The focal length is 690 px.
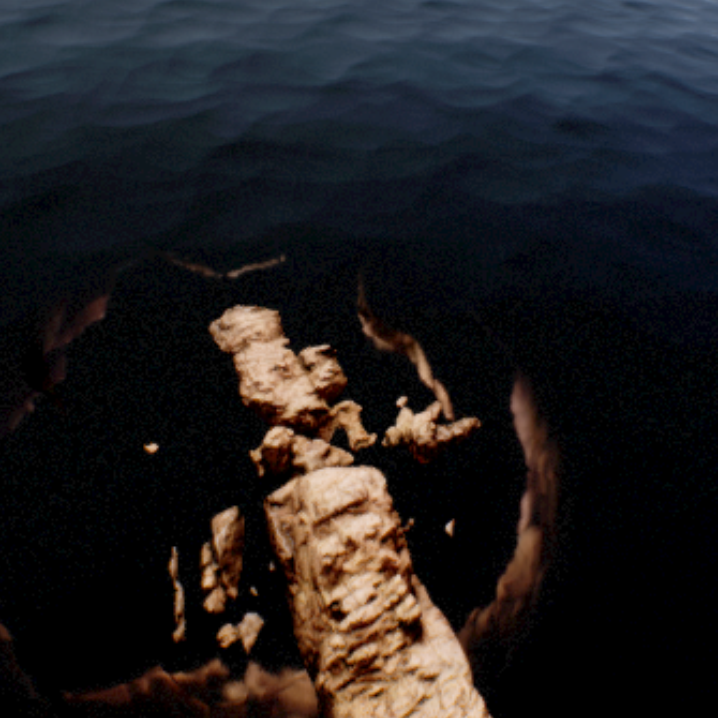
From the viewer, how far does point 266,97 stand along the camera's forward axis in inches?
1468

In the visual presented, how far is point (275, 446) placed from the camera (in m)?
20.4

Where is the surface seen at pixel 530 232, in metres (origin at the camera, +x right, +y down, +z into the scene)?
(7.95, -5.97, 31.32)

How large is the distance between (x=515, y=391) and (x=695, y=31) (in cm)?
4770

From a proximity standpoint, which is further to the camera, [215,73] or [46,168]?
[215,73]

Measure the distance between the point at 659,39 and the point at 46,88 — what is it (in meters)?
45.9

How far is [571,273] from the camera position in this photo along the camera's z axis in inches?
1164

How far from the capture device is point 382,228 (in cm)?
3015

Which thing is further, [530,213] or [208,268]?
[530,213]

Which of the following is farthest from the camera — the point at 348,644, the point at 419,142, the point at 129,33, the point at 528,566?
the point at 129,33

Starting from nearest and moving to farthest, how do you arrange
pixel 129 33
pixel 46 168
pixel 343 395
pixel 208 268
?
pixel 343 395 < pixel 208 268 < pixel 46 168 < pixel 129 33

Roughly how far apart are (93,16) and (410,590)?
41290 mm

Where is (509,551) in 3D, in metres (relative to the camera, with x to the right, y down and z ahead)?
(4.24, 5.31, 20.44)

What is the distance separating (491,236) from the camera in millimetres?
30742

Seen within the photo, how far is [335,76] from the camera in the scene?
4026 centimetres

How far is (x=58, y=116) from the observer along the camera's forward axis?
33142mm

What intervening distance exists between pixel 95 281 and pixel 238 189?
837 centimetres

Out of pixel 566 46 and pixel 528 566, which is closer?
pixel 528 566

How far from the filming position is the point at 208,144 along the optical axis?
33079 mm

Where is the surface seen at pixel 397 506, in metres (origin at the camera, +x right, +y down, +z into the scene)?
(1.12, 4.18, 20.91)

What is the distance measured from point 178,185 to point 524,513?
2027 centimetres

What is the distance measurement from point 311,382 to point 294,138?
669 inches

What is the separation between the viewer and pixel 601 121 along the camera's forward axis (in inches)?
1589
